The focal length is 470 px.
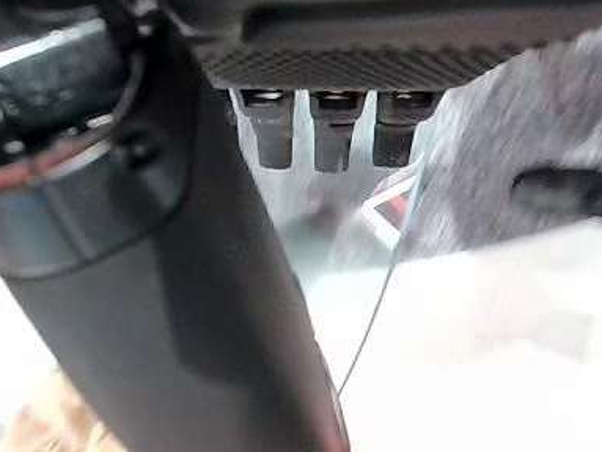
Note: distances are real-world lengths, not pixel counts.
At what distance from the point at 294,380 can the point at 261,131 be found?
9.9 centimetres

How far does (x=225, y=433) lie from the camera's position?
78 millimetres

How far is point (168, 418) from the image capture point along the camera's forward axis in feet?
0.24

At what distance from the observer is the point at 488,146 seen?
65.5cm

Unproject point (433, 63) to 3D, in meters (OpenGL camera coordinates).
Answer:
(0.022, 0.028, -0.080)

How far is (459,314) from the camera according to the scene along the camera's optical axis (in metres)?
0.80

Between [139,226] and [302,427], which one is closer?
[139,226]

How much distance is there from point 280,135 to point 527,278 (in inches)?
26.02

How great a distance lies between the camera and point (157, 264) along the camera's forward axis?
6.1cm

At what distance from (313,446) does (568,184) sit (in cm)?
64.4

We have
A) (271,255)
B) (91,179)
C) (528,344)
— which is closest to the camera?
(91,179)

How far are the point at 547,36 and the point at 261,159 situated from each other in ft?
0.43

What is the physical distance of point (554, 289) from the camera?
2.331 ft

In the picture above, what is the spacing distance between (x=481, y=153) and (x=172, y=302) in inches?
26.16

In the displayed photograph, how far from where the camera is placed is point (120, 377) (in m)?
0.07

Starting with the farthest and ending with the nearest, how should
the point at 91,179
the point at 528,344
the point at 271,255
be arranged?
the point at 528,344 > the point at 271,255 > the point at 91,179

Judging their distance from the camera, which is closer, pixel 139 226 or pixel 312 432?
pixel 139 226

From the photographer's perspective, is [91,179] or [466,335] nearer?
[91,179]

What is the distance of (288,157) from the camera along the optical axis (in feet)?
0.61

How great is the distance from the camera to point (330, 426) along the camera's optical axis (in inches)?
3.86

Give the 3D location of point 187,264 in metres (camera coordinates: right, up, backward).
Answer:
(-0.015, -0.005, -0.063)

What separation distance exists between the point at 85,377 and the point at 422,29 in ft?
0.22

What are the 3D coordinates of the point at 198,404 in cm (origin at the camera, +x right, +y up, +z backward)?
(-1.6, -2.7, -7.4)
